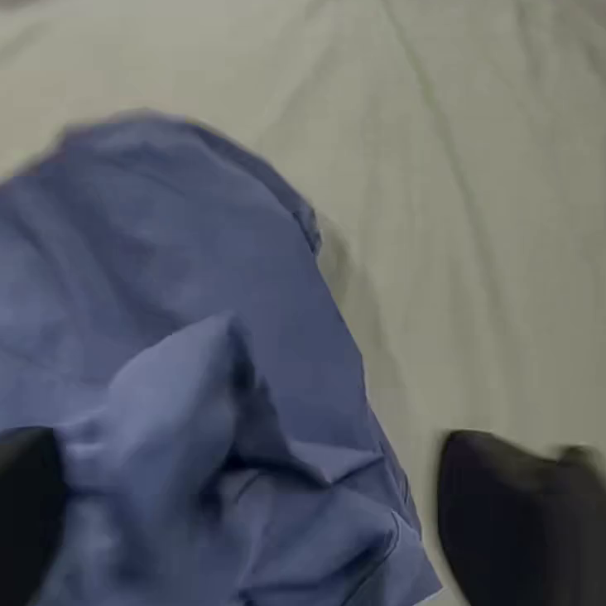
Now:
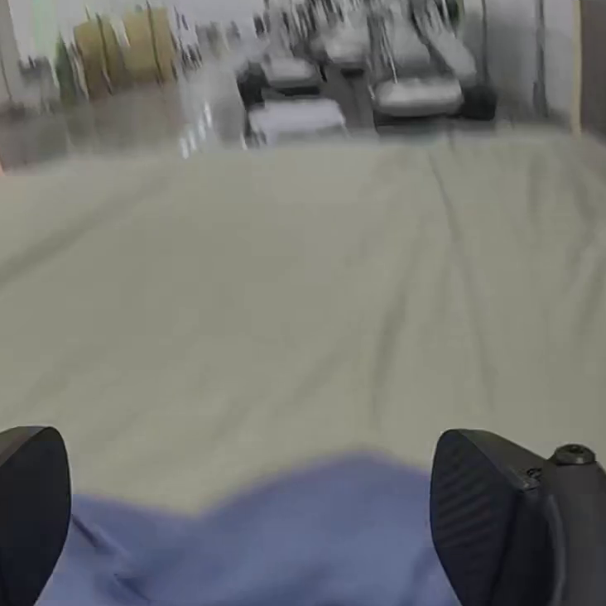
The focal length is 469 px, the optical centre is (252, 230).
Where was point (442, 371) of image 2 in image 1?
[437, 411]
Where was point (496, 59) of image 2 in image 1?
out of view
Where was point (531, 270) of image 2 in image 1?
[556, 176]
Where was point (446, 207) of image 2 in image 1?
[409, 58]
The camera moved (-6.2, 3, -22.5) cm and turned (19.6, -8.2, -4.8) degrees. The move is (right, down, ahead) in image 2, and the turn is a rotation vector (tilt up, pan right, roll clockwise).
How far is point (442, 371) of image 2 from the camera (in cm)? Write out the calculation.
In image 1: (437, 411)
Lens distortion: too large to triangulate
Depth: about 36.7 cm
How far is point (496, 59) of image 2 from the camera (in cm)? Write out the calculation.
In image 1: out of view, so can't triangulate
Depth: about 353.2 cm
